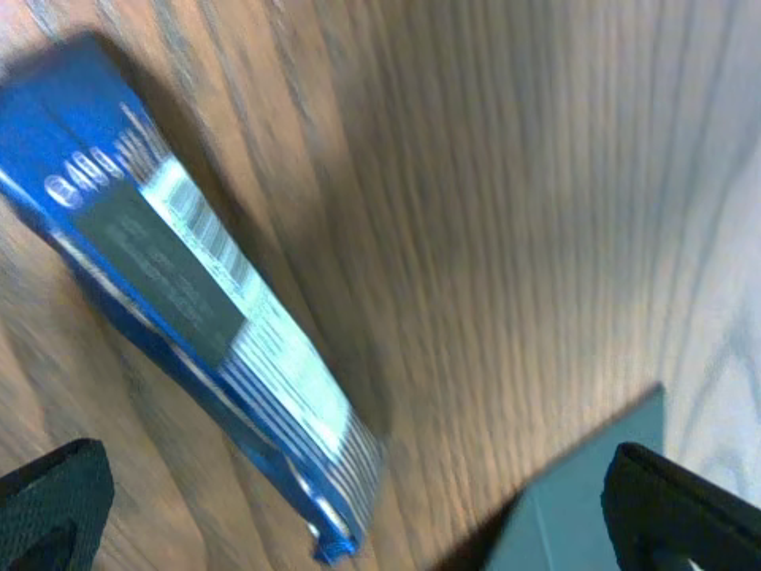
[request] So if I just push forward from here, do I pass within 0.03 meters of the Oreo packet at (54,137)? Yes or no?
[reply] no
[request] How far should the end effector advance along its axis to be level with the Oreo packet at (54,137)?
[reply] 0.006 meters
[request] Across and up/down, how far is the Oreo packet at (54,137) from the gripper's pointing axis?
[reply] left 0.043 meters and up 0.059 meters
